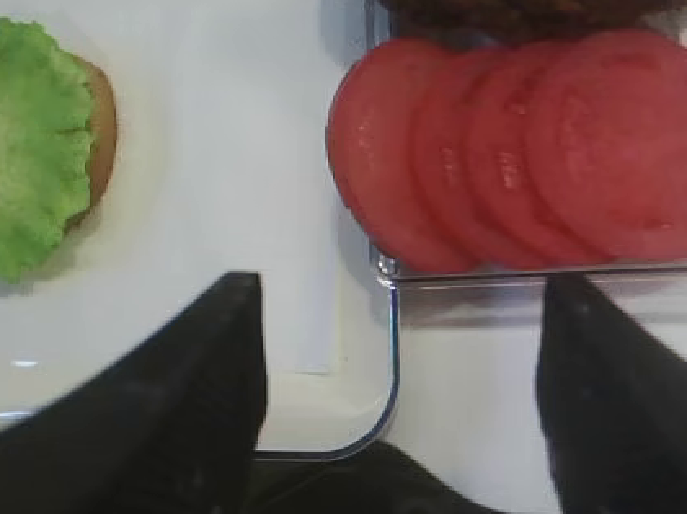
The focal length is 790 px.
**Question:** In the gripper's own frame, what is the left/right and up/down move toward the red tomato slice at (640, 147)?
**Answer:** 8.0 cm to the right, 2.3 cm down.

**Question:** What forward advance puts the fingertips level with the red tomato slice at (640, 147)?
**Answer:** About 14.4 cm.

